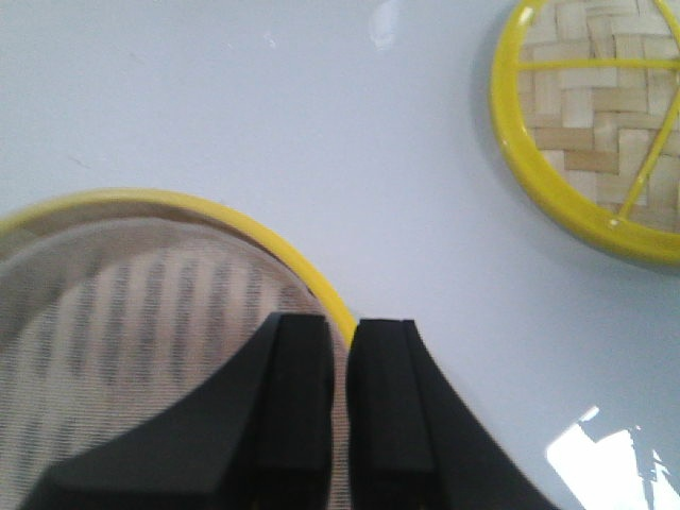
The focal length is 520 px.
Input: What's the depth of the spot at pixel (421,214) in this frame?
Output: 33 centimetres.
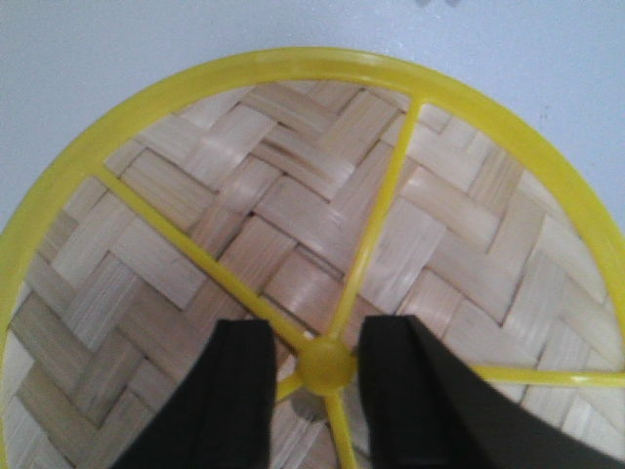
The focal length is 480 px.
Input: What's the depth of the spot at pixel (99,393) in this frame?
Output: 14 centimetres.
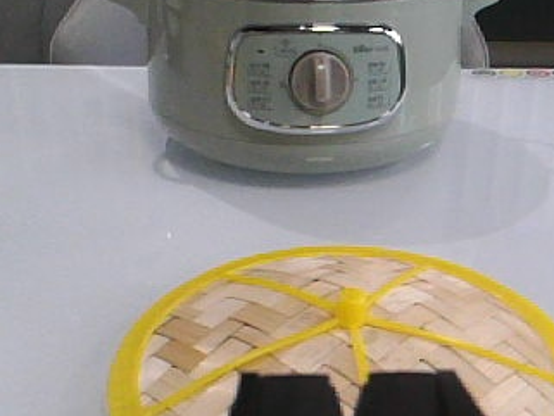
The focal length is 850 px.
Input: What's the depth of the spot at pixel (277,92) in this frame?
Output: 57 centimetres.
